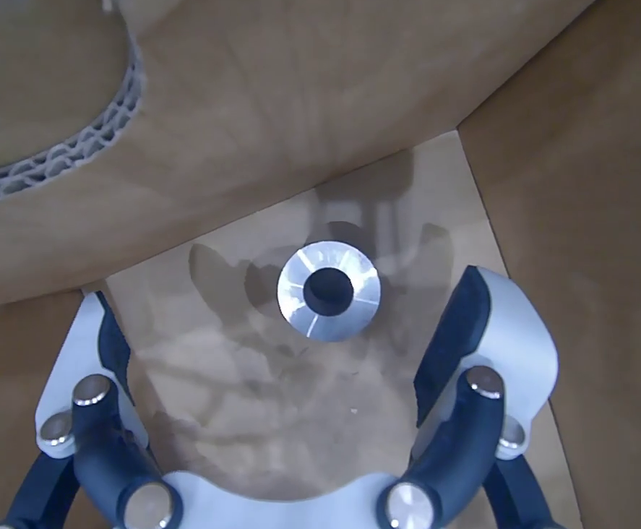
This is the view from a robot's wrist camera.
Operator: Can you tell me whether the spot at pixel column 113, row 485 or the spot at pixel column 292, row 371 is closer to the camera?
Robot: The spot at pixel column 113, row 485.
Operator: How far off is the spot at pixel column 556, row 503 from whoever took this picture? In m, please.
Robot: 0.201 m.
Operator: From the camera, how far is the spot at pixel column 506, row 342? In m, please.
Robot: 0.087 m.
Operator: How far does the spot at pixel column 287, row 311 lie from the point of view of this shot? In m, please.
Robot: 0.138 m.
